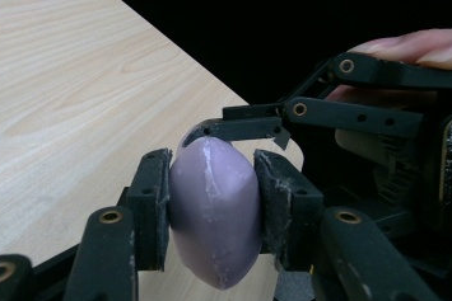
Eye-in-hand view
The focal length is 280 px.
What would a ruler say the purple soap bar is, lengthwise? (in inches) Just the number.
1.9

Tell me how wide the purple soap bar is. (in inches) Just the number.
1.1

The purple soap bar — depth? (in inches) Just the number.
3.1

